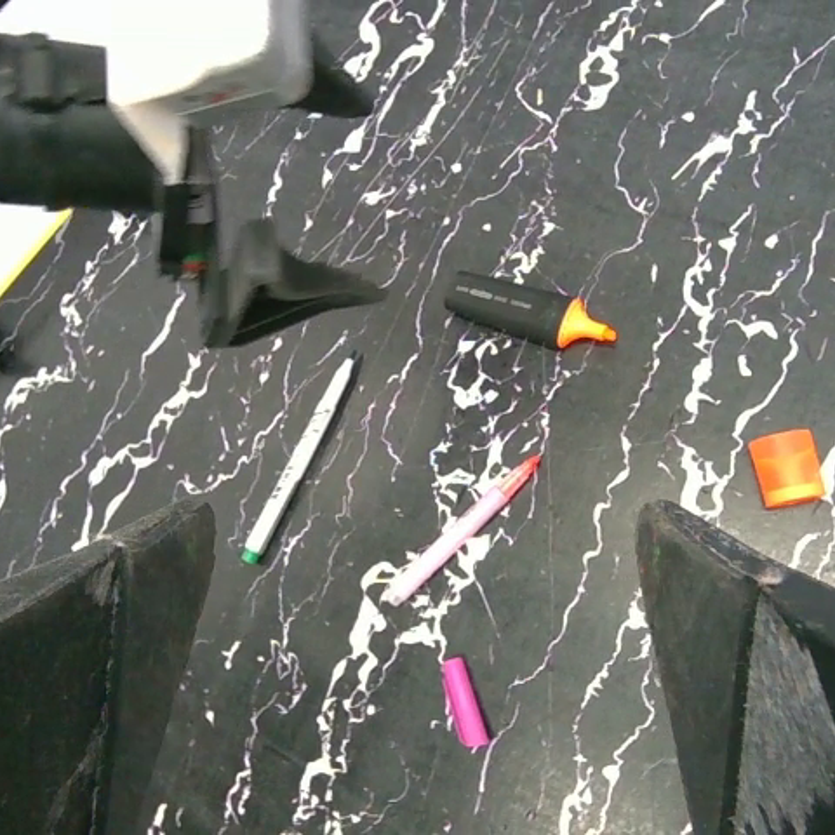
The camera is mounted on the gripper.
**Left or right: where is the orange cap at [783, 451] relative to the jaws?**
right

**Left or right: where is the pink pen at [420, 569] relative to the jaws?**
left

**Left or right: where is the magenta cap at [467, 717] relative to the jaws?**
right

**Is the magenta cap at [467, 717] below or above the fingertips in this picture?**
below

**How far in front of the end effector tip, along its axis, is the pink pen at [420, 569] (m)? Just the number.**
0.109

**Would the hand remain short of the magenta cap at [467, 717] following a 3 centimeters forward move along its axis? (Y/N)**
Y

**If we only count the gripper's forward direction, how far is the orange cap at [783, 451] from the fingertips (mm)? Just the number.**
123

